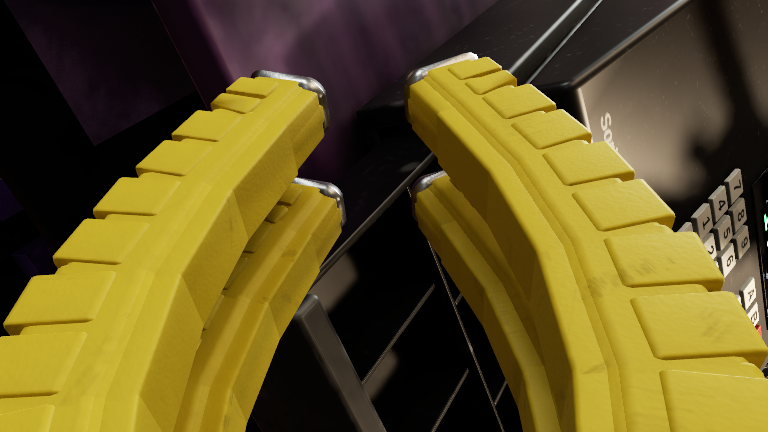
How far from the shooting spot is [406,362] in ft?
1.180

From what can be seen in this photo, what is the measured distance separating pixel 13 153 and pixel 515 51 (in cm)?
49.7

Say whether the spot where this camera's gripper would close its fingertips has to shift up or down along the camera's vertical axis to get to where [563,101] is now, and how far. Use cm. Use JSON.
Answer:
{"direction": "up", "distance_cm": 4.4}

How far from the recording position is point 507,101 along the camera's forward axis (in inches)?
4.53

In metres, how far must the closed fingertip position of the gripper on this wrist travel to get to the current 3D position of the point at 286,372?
0.119

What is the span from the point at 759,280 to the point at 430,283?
31.4 cm

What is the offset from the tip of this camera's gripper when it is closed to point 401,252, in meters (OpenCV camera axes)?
(0.012, 0.035, 0.174)

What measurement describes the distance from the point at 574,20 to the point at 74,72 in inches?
20.08

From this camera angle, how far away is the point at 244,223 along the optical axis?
0.109m

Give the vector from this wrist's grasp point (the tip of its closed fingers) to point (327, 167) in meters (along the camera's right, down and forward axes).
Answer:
(-0.030, -0.013, 0.198)

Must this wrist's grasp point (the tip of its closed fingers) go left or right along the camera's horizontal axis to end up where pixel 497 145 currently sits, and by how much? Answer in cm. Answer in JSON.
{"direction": "right", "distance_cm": 2.3}

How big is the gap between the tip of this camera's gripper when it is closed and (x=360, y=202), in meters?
0.136

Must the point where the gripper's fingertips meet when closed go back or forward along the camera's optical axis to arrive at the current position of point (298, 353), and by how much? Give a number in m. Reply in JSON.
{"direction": "forward", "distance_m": 0.071}

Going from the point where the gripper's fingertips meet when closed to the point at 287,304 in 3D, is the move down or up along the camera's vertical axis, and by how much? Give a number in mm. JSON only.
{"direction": "down", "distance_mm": 35}

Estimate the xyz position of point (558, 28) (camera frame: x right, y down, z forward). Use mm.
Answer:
(108, -117, 367)

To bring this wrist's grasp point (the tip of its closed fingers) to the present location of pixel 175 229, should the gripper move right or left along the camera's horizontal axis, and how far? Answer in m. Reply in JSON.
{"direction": "left", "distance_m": 0.031}

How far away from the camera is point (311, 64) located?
0.336 meters

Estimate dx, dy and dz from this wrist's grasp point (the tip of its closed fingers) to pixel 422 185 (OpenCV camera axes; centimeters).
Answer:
(1.3, 0.7, 0.2)

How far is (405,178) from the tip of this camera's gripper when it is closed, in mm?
142

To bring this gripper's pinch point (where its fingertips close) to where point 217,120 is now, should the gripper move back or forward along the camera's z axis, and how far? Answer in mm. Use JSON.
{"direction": "back", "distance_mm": 27}
